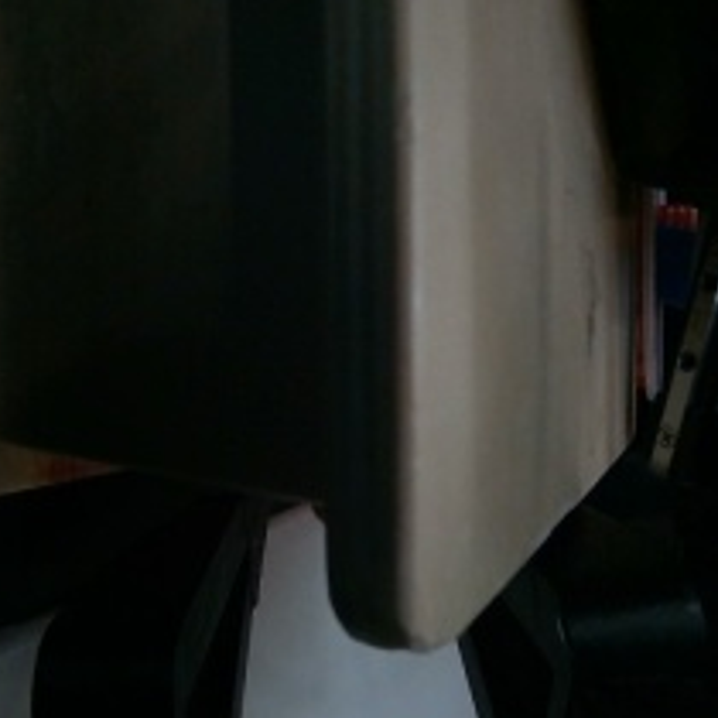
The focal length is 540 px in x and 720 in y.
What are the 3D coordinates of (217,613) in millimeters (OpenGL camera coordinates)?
(-24, -33, -90)

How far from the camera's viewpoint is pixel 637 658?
0.073m

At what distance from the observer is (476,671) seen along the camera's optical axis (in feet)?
0.355

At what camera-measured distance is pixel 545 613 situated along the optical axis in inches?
3.08

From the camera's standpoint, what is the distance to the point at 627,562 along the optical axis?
0.079 meters

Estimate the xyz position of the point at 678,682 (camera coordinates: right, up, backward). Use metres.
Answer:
(0.043, -0.033, -0.073)

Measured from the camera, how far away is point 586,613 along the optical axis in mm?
74

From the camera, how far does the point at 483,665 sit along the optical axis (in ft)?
0.354

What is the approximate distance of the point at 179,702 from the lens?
0.069 m

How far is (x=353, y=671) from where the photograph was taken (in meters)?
0.189

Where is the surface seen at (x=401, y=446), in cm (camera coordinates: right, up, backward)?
(0.4, -0.6, -4.7)

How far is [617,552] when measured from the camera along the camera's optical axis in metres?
0.082
